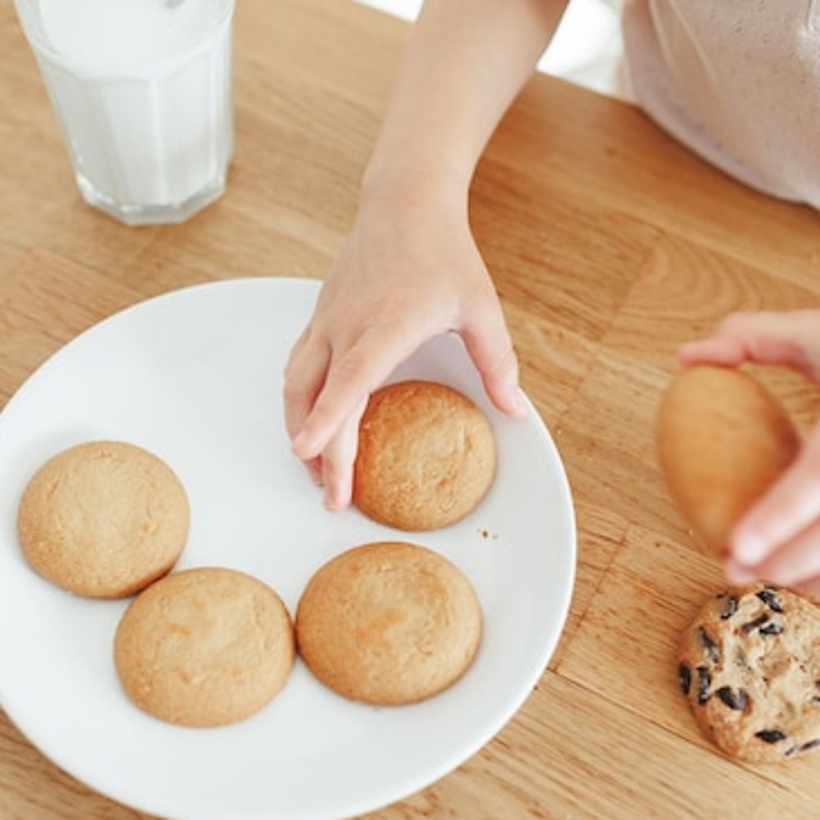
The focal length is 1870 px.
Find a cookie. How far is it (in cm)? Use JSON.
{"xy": [720, 446], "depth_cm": 55.4}
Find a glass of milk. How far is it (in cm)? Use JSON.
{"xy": [124, 14], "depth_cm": 64.4}
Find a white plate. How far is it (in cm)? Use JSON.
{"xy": [256, 529], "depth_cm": 61.0}
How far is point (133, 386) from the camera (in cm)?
63.0
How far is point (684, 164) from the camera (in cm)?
71.0
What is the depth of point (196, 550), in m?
0.606
